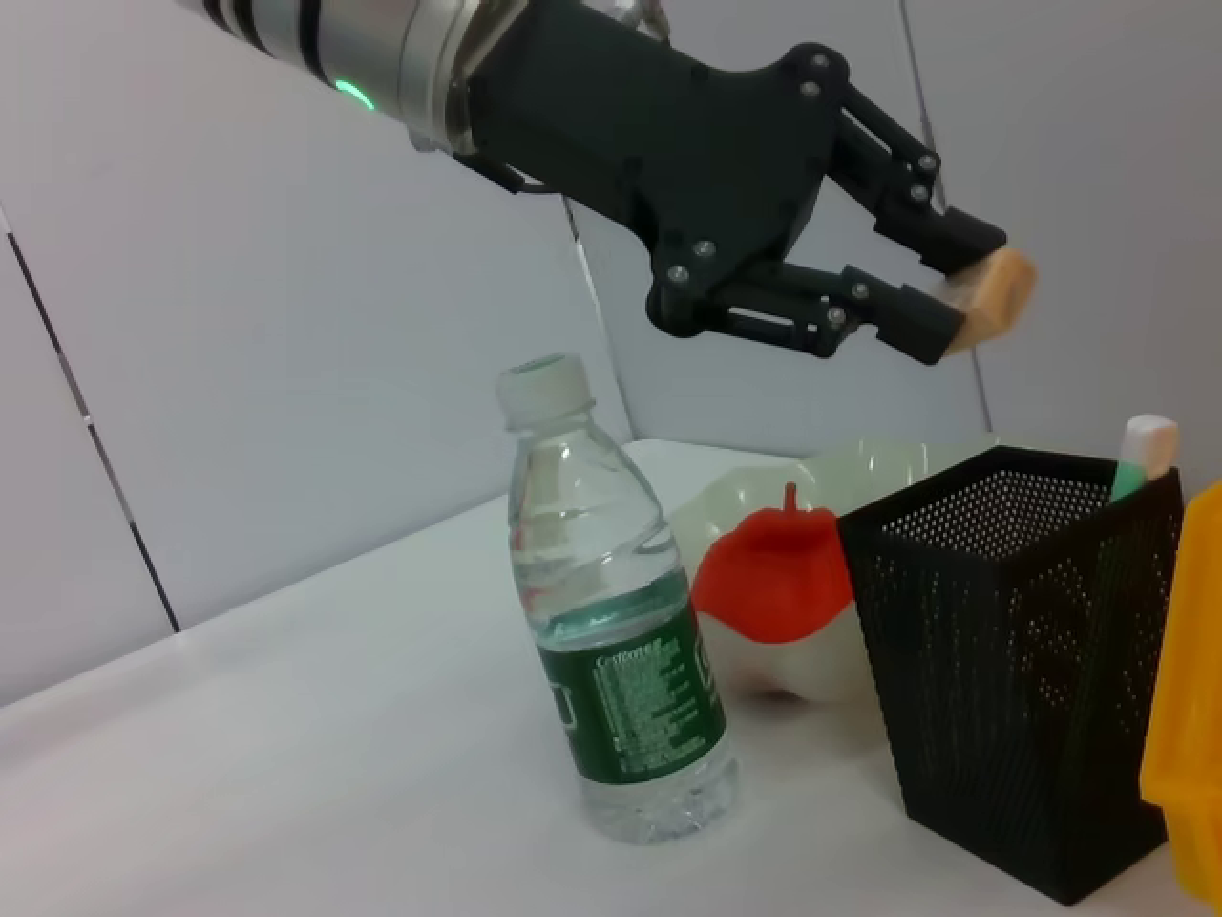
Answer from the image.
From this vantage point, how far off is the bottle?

Around 39.4 cm

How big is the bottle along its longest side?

Around 17.8 cm

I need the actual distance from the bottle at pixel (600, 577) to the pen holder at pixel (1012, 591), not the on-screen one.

Around 14.0 cm

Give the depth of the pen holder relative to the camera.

Around 31.0 cm

